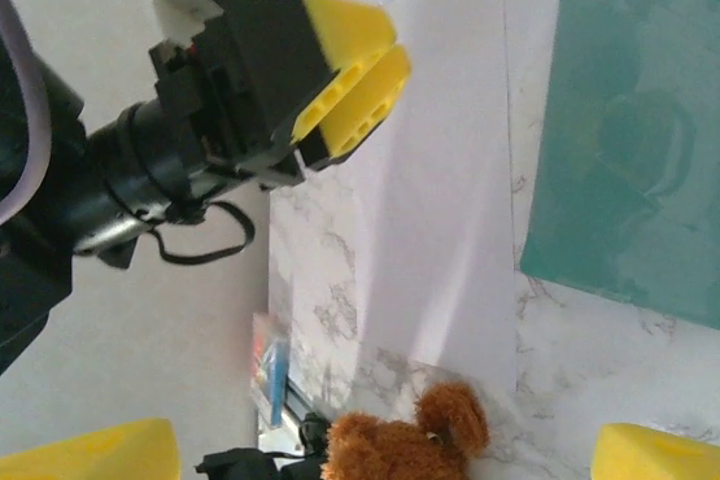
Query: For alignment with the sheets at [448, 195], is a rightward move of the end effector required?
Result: Yes
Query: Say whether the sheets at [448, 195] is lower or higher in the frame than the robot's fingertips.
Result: Higher
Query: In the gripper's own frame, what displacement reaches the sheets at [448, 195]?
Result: Right: 4.4 cm, down: 4.8 cm, forward: 28.6 cm
